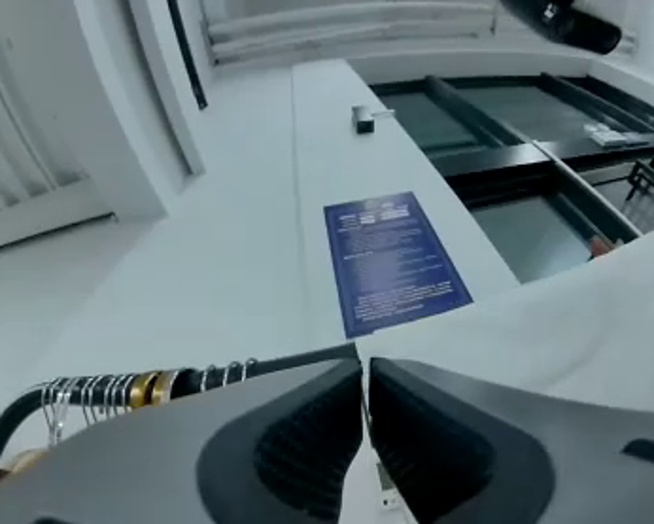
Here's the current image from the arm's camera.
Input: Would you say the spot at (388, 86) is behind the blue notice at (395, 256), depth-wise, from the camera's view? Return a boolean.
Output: true
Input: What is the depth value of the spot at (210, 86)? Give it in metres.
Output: 2.437 m
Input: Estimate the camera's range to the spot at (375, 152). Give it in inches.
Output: 43.8 in
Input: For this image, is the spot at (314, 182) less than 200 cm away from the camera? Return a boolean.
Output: true
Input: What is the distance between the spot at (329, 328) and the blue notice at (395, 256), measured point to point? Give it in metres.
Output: 0.253 m
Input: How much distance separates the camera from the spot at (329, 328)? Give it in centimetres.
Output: 63.4 cm
